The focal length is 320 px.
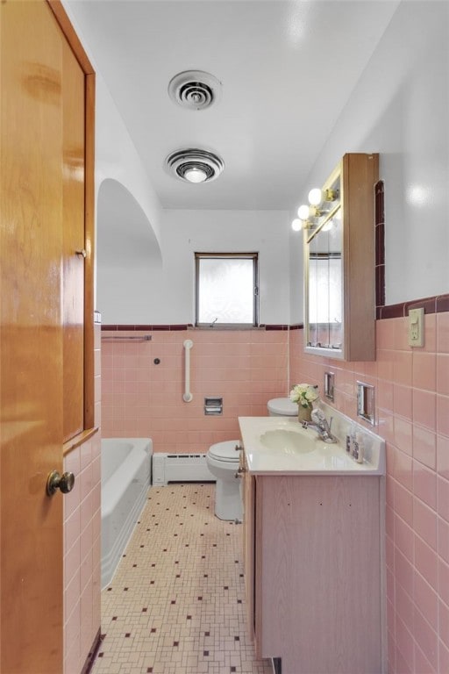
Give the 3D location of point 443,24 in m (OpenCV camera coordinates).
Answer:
(0.59, -0.85, 0.86)

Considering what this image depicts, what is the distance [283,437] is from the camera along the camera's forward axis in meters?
1.73

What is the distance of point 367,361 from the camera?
1262 mm

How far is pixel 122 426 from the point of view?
2785mm

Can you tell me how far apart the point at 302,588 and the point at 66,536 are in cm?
85

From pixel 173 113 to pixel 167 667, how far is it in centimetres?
242

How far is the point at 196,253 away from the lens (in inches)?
112

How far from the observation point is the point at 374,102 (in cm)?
124

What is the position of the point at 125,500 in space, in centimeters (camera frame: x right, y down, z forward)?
(-62, 102, 198)

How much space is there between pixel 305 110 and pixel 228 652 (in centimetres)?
244

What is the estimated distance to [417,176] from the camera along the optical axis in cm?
98

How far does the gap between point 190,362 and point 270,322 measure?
2.60 ft

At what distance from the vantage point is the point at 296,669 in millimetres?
1132

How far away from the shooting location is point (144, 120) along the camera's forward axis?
1.63 m

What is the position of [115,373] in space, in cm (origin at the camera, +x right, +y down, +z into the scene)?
(-97, 32, 280)

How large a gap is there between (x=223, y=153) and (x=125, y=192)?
643mm

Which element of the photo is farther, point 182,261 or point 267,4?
point 182,261

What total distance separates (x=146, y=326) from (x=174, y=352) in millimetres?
339

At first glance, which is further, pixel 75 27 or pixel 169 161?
pixel 169 161

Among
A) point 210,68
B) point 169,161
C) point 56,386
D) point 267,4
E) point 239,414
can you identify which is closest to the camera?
point 56,386

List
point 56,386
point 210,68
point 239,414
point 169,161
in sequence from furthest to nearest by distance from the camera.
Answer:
point 239,414 > point 169,161 > point 210,68 > point 56,386

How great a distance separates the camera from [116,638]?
1346 millimetres

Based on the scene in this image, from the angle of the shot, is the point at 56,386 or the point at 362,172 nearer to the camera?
the point at 56,386
